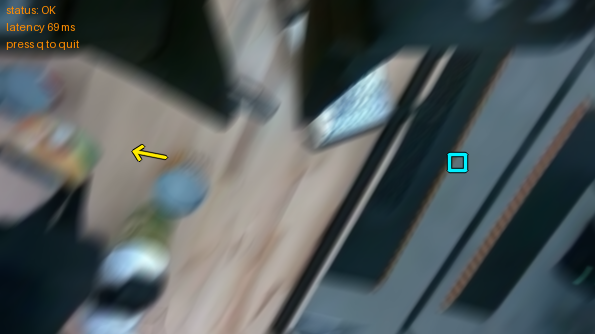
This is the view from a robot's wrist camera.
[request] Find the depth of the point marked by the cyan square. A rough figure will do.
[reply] It's roughly 167 cm from the lens.
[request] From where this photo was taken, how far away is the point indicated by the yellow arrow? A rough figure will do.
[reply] The point indicated by the yellow arrow sits about 41 cm away.
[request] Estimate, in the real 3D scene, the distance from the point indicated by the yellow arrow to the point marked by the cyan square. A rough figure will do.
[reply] ~169 cm
